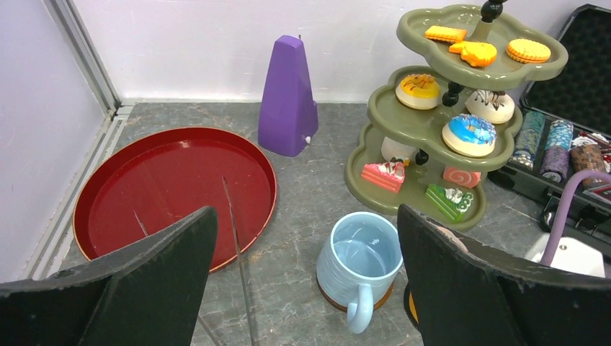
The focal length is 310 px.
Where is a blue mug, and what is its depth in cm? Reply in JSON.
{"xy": [359, 263], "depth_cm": 44.3}
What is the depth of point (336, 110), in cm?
68.7
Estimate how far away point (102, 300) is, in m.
0.07
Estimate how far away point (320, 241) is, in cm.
47.7
